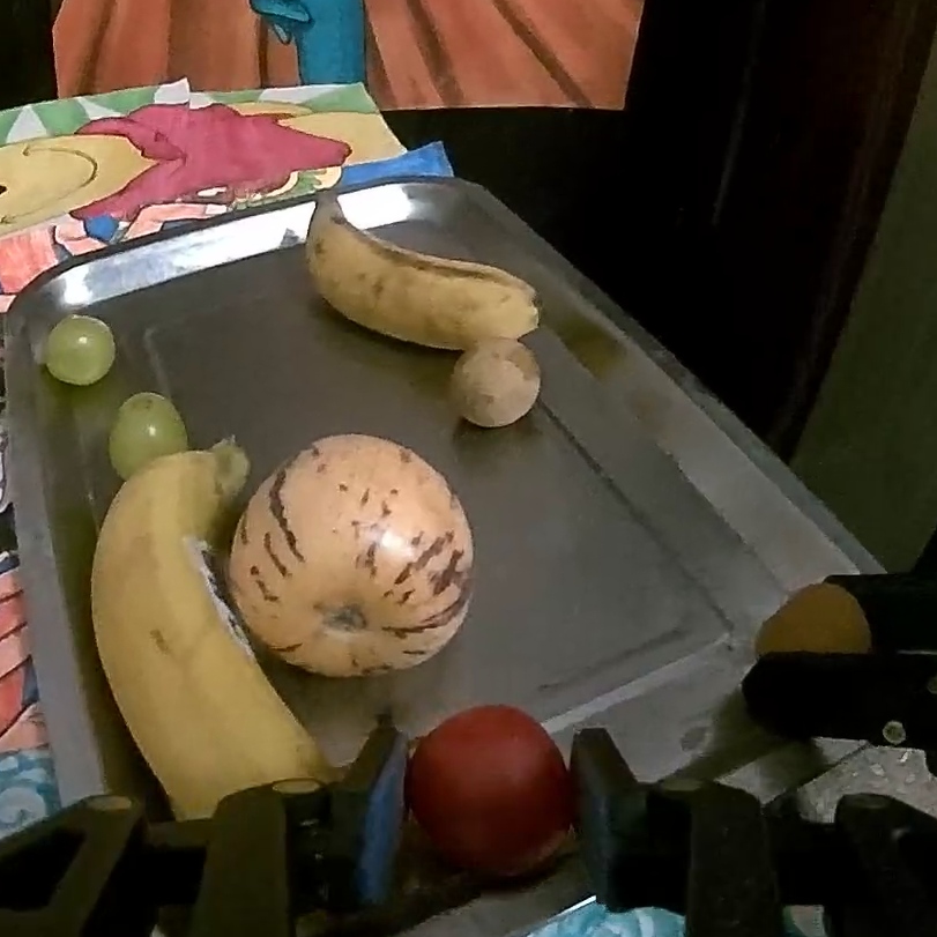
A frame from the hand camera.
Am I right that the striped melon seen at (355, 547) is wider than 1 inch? Yes.
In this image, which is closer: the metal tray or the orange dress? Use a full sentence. In the comparison between the metal tray and the orange dress, the closer to the camera is the metal tray.
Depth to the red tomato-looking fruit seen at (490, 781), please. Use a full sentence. The red tomato-looking fruit seen at (490, 781) lies at roughly 5.6 inches from the camera.
